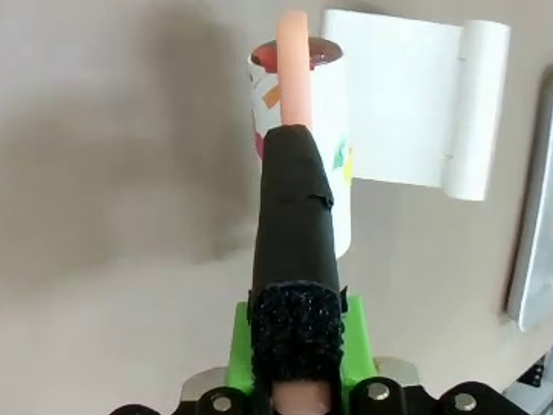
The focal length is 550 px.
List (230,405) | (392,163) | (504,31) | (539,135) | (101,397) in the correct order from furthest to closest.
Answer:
(539,135) → (392,163) → (504,31) → (101,397) → (230,405)

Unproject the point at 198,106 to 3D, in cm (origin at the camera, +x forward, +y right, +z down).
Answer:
(27.4, -4.0, -5.1)

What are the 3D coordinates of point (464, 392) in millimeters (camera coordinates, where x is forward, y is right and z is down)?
(108, 40, 40)

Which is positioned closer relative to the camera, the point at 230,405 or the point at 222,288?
the point at 230,405

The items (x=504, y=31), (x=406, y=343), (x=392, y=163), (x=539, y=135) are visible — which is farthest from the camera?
(x=539, y=135)

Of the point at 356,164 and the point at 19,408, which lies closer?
the point at 19,408

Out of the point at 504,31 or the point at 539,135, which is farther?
the point at 539,135

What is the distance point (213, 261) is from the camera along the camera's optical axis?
1.001 feet

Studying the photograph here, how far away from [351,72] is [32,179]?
19.7 cm

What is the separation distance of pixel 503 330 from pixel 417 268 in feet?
1.075

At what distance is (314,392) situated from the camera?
0.122 m

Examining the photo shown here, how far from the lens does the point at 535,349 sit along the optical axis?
0.897 m

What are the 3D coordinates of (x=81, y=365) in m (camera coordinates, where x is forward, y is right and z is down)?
(0.257, -0.097, 0.079)

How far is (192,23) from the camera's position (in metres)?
0.258

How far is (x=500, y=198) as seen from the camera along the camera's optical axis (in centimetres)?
59.3

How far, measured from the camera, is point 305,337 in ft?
0.396

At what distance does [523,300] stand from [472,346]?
99 mm

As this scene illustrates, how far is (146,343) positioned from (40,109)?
13.5 cm

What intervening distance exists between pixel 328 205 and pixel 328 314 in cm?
4.5

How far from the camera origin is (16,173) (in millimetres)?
214

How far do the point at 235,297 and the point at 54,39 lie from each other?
18.0 cm

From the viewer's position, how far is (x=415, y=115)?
1.070 feet

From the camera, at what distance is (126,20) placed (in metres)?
0.233
